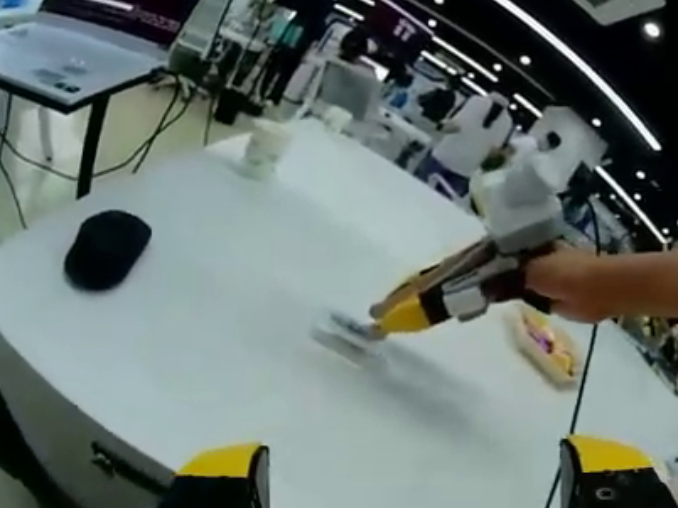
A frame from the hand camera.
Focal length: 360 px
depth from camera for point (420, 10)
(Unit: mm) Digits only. 4836
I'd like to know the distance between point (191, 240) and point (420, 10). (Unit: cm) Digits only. 616.8
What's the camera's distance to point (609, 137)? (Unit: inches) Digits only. 169.9
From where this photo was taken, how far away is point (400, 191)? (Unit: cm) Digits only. 97.6
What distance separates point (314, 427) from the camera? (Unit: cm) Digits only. 25.7
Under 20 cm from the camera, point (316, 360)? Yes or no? no
